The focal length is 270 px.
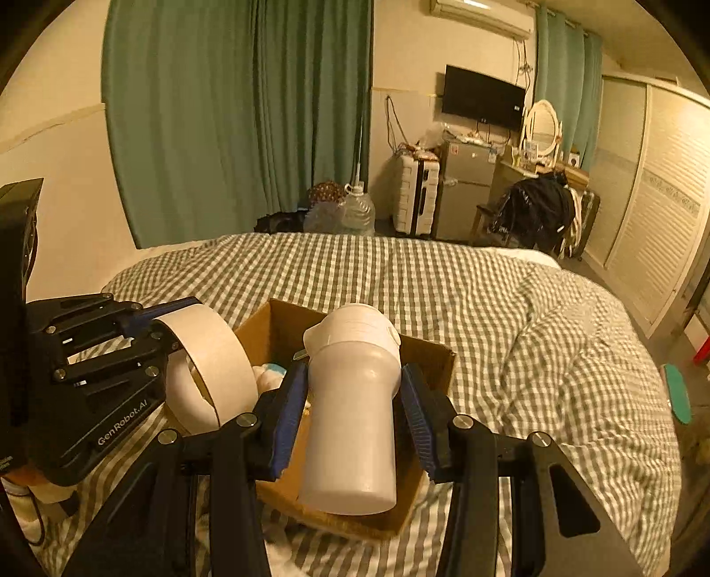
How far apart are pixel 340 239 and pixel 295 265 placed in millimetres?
138

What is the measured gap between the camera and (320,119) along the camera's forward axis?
1.908 meters

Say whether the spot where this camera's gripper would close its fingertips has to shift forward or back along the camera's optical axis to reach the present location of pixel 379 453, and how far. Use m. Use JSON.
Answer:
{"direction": "back", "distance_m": 0.050}

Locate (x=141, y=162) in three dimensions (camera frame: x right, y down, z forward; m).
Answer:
(-0.833, -0.530, 0.723)

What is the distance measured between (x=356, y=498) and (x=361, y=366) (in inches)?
2.00

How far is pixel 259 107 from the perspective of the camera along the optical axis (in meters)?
1.699

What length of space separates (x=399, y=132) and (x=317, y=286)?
1.955 metres

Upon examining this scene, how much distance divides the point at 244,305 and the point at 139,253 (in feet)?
2.106

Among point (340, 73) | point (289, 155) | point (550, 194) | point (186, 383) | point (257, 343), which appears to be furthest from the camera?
point (289, 155)

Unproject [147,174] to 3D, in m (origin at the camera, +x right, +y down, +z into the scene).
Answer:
(-0.833, -0.499, 0.782)

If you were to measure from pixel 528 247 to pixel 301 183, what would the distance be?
1899 millimetres

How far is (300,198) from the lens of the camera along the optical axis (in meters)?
2.345

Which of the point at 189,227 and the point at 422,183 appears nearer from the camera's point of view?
the point at 189,227

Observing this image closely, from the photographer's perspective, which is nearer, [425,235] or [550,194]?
[550,194]

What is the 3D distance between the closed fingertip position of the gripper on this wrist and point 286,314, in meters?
0.198

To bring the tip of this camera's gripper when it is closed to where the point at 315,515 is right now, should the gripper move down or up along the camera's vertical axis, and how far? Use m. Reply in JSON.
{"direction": "down", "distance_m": 0.104}

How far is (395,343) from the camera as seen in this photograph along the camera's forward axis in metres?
0.127

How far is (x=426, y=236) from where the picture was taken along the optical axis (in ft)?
6.763

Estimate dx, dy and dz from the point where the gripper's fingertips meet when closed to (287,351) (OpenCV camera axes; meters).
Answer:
(-0.088, 0.033, 0.215)

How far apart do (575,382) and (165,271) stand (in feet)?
2.755

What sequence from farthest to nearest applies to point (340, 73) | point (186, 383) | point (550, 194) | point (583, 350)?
point (340, 73), point (550, 194), point (583, 350), point (186, 383)

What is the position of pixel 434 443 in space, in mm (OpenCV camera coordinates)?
(23, 42, 69)

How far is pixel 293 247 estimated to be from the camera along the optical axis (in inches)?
22.99

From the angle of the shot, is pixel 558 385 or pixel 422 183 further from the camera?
pixel 422 183

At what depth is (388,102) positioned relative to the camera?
174.9cm

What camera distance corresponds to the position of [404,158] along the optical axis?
66.96 inches

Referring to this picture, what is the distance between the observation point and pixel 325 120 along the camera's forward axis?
1.923 meters
